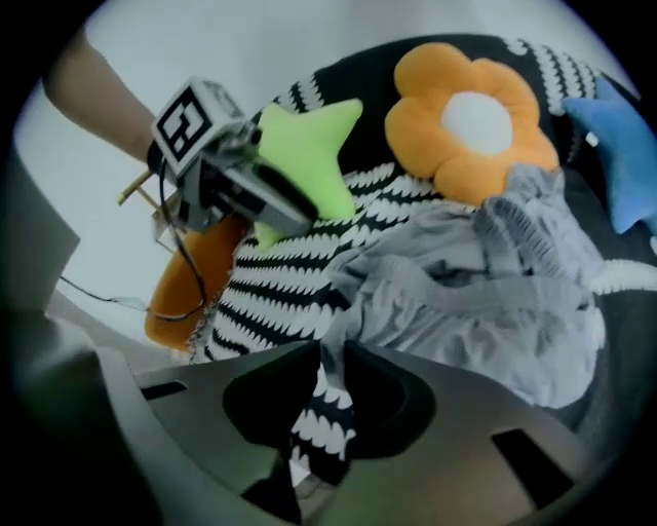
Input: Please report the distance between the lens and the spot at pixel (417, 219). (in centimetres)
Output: It's 18.5 centimetres away.
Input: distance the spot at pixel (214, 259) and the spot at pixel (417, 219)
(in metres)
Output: Estimated: 0.515 metres.
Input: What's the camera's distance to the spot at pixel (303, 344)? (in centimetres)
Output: That's 9.4 centimetres.
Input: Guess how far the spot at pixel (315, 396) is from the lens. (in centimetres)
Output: The depth is 15.2 centimetres.
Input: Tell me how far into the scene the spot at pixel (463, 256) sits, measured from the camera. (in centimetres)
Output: Estimated at 13.7 centimetres.
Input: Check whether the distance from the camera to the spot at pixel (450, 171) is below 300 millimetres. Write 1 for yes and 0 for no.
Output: 1
